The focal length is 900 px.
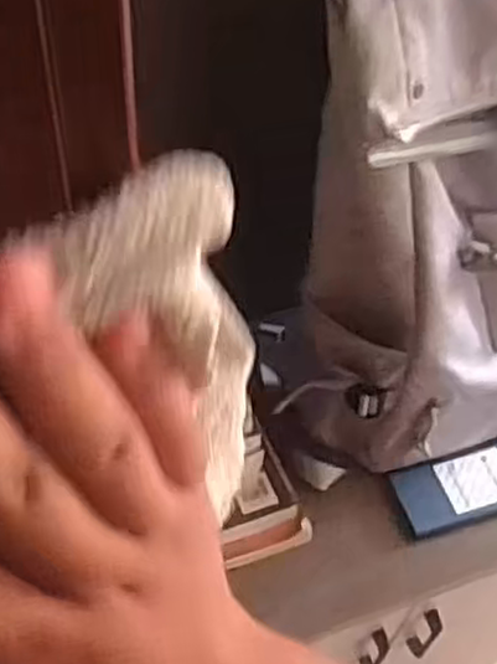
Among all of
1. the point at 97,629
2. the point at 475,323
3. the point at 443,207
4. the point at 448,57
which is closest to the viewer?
the point at 97,629

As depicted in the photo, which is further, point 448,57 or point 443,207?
point 443,207

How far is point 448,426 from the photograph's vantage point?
0.823m

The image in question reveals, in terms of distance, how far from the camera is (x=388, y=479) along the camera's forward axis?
88.2 centimetres

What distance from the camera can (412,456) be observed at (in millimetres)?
855

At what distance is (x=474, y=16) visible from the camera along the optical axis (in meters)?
0.628

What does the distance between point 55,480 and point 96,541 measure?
0.022m

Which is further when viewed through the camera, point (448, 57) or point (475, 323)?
point (475, 323)

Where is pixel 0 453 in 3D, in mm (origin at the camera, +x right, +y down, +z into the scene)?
(-50, 25, 177)

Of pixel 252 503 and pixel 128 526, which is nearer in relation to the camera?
pixel 128 526

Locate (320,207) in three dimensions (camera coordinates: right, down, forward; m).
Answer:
(0.056, -0.092, 0.734)

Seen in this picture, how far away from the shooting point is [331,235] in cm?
73.8

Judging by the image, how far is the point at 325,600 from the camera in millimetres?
846

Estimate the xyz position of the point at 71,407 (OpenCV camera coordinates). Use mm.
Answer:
(-36, 16, 184)

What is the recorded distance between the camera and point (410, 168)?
0.660m

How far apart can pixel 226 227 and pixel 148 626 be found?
103 mm

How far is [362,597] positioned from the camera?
84.1cm

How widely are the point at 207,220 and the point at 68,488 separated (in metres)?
0.065

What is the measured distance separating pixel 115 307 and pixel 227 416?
123 millimetres

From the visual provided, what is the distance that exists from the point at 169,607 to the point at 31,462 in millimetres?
72

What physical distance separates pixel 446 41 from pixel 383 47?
0.194 feet

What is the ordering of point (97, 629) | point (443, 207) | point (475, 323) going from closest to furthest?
point (97, 629), point (443, 207), point (475, 323)

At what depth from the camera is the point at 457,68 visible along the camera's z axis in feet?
2.059
